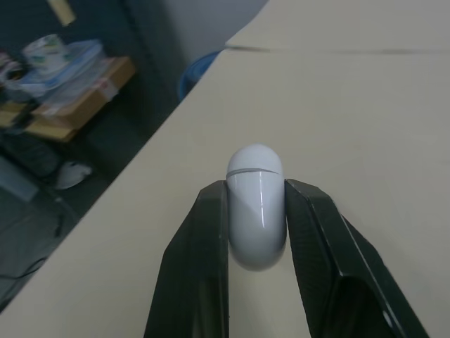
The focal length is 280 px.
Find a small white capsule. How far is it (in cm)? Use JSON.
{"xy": [257, 211], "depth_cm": 8.5}
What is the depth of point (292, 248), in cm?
8.5
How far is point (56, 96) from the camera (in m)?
0.751
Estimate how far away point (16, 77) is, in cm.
79.7
